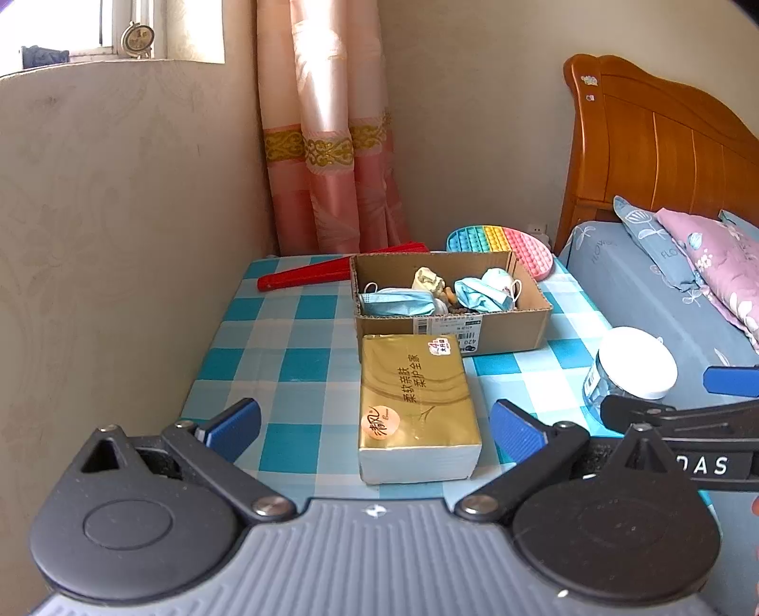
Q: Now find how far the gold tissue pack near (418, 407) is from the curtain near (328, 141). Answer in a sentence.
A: A string stretched from the curtain to the gold tissue pack would measure 17.8 in.
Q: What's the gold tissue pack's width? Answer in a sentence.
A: A gripper closing on the gold tissue pack needs an opening of about 3.6 in.
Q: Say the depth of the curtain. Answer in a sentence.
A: The curtain has a depth from the camera of 20.7 in.
